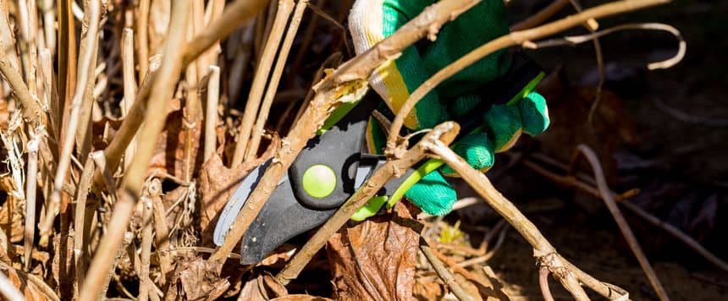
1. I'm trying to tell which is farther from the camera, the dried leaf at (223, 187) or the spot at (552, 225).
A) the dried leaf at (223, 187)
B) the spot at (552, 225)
B
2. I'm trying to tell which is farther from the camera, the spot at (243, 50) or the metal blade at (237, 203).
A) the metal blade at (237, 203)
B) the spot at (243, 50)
B
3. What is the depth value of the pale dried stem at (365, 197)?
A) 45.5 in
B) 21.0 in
B
